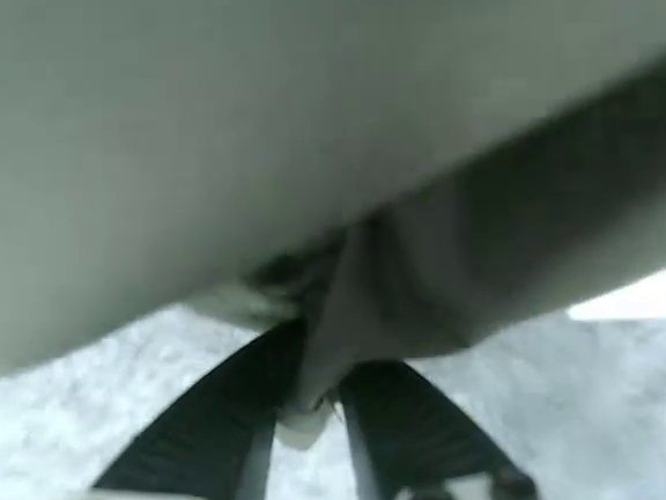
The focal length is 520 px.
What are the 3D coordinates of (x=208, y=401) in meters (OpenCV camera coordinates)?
(-0.024, 0.029, 0.102)

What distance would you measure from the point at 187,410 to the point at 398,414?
0.039 meters

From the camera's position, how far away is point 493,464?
8.5 cm

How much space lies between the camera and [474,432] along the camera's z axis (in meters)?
0.093

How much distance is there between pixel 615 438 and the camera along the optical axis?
162 millimetres

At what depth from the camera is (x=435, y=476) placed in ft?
0.275

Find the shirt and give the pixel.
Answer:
(458, 259)

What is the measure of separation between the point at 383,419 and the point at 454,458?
1.6 cm

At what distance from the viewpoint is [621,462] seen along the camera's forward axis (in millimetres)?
168

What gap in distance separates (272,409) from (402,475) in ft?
0.105

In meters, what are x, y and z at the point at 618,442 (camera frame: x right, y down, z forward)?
(0.087, 0.059, 0.163)

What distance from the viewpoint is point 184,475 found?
8.4cm

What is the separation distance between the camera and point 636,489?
0.581 feet

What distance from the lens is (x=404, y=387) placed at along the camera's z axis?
0.109 m
